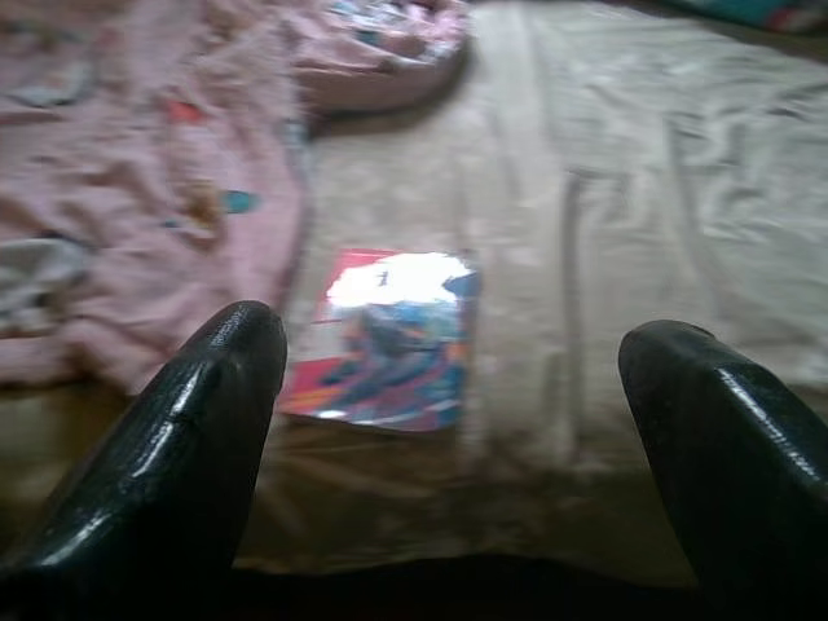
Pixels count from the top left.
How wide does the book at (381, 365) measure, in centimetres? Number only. 14.8
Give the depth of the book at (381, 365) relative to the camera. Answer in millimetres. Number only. 448
